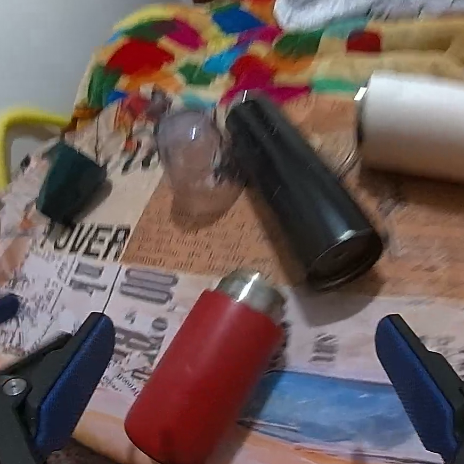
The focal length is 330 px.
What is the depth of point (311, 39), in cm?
66.4
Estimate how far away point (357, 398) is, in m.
0.184
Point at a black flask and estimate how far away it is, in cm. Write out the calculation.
Pixel: (300, 190)
Edges: (268, 211), (330, 165)
Size in pixels = √((330 − 268)² + (211 − 165)²) = 77 px
Physical size ≈ 5.6 cm
Depth = focal length × physical size / size in pixels = 330 × 5.6 / 77 = 24.0 cm
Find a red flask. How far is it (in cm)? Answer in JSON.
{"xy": [207, 372], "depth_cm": 16.4}
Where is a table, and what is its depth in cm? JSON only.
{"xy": [439, 249], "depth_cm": 22.5}
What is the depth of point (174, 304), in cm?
26.4
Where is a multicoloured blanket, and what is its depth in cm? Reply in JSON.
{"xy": [252, 41], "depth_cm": 72.7}
